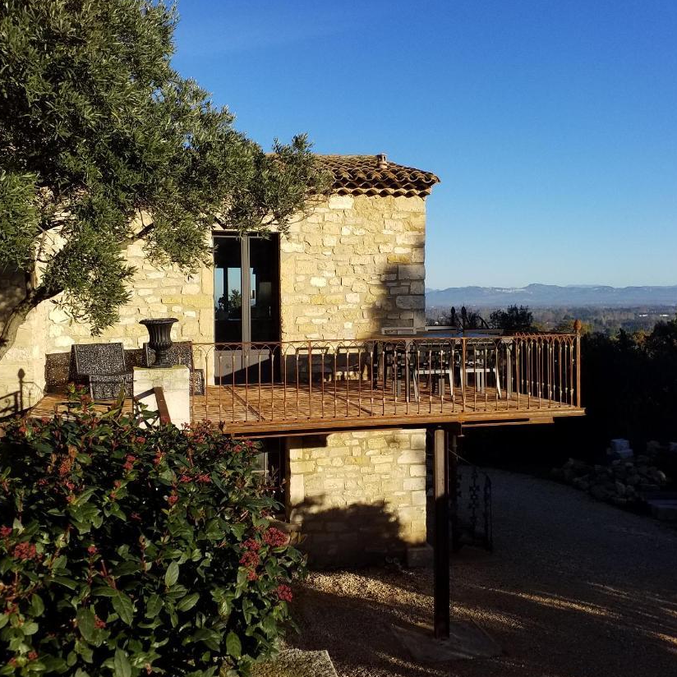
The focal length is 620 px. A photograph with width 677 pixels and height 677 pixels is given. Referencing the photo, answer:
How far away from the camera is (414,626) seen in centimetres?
774

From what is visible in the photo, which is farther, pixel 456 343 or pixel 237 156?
pixel 456 343

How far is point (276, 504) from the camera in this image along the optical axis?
361cm

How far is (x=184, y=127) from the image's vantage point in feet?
20.8

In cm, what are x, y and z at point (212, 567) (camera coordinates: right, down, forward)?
(-56, 102, 277)

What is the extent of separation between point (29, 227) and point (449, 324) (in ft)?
29.0

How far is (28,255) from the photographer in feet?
16.2

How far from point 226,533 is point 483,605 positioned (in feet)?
22.1

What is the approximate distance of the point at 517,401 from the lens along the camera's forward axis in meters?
7.88

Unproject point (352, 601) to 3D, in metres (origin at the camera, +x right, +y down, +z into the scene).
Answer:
(0.19, 3.55, 8.39)

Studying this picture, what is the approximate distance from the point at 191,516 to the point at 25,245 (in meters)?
3.01

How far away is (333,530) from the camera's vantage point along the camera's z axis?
9262mm

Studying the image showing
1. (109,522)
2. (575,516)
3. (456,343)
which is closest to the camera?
(109,522)

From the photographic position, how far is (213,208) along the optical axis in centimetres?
685

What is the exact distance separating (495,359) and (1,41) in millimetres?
6274

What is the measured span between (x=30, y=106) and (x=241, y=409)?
12.9 ft

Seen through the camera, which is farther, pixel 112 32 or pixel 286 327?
pixel 286 327

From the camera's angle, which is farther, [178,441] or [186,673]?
[178,441]

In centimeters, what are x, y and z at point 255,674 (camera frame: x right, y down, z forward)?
(-45, 182, 337)

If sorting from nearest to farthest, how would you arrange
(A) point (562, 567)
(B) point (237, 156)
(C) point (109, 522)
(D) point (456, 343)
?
(C) point (109, 522) → (B) point (237, 156) → (D) point (456, 343) → (A) point (562, 567)

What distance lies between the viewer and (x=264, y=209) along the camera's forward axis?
7855 millimetres

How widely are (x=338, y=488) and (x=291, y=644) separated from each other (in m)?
2.51

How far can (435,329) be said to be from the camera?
1034 centimetres
